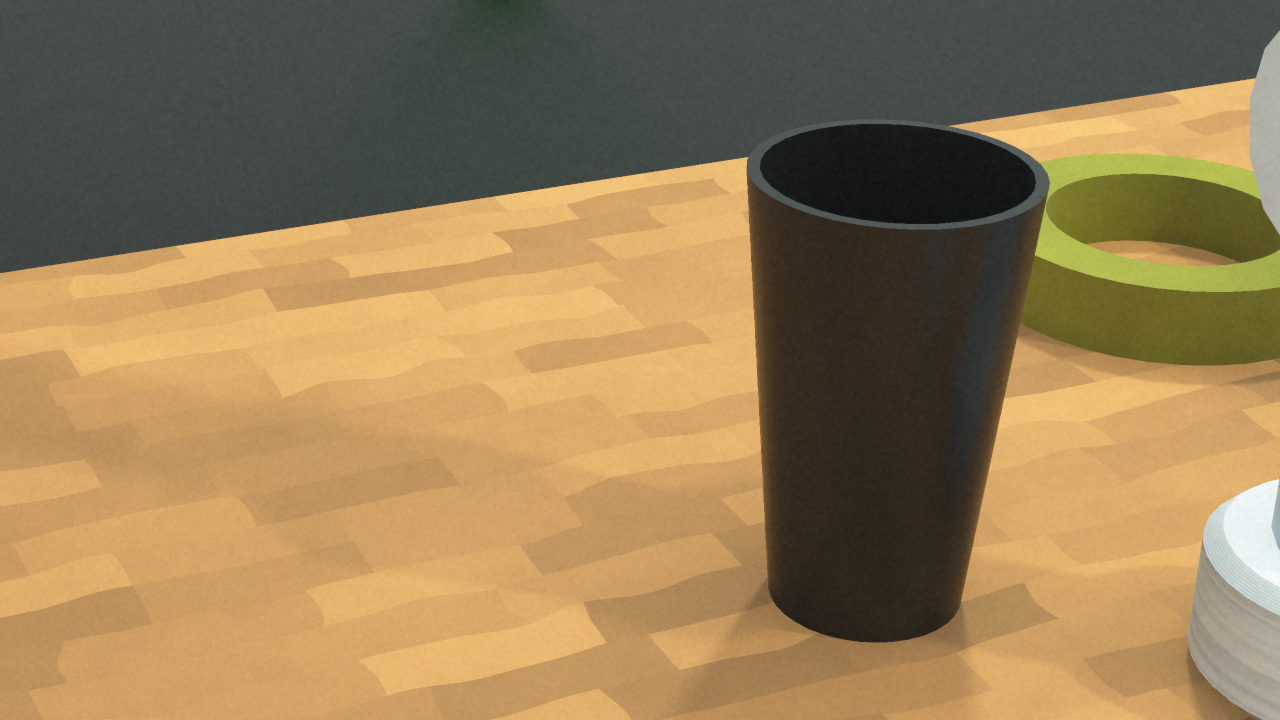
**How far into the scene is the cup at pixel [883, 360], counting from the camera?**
19.0 inches.

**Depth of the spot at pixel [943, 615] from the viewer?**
20.8 inches.

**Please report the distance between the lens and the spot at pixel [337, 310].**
26.8 inches.

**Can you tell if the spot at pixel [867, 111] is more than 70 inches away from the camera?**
Yes.

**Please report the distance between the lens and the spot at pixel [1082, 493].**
23.2 inches.

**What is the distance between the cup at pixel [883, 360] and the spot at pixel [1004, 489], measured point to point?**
4.8 inches.

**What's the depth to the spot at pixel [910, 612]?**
20.5 inches.

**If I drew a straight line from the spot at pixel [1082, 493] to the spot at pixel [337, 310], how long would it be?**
9.3 inches.

